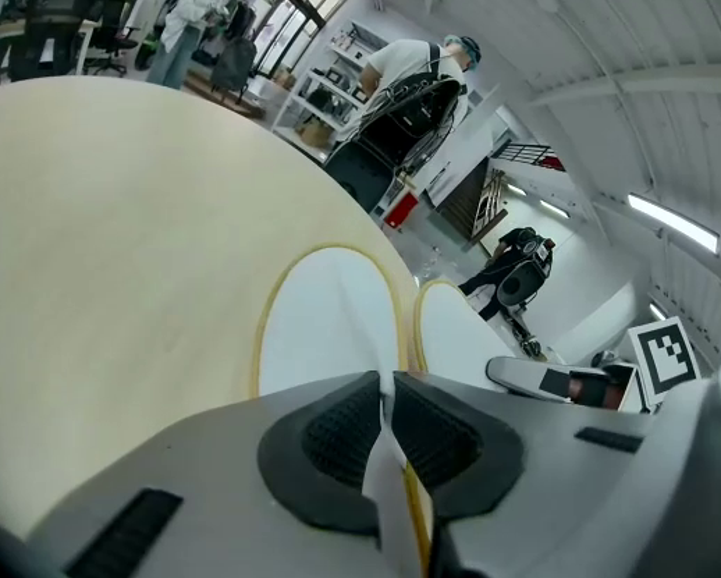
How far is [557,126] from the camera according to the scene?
176.4 centimetres

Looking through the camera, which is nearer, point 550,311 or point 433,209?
point 550,311

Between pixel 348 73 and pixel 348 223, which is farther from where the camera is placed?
pixel 348 73

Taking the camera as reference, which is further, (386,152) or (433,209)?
(433,209)

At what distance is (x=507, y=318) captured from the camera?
3.593 meters

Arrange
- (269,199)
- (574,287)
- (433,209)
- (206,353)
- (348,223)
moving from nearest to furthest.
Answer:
(206,353), (269,199), (348,223), (574,287), (433,209)

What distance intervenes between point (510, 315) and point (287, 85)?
919.2cm

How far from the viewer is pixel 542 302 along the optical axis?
358.1cm

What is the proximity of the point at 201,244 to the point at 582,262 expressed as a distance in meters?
5.502

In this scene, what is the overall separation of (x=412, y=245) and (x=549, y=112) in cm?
299.1

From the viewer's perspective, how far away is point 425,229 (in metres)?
3.821

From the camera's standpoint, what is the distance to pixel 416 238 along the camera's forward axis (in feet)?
10.482

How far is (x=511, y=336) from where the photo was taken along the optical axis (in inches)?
128.81

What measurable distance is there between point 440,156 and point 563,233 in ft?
13.123

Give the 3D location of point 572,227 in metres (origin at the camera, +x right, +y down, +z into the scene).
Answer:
(4.932, -1.340, 3.348)

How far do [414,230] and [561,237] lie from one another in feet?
12.610

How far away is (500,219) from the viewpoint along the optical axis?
4381 mm

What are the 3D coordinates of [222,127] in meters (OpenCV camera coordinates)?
(-0.302, -0.326, 0.332)

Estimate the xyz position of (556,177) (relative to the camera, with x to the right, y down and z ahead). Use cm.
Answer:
(452.4, -254.5, 325.9)

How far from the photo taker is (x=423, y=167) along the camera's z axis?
2411 mm

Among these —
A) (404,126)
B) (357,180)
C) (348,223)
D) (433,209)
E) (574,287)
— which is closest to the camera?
(348,223)

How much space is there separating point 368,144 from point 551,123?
3437mm

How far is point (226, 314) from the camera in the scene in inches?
6.48
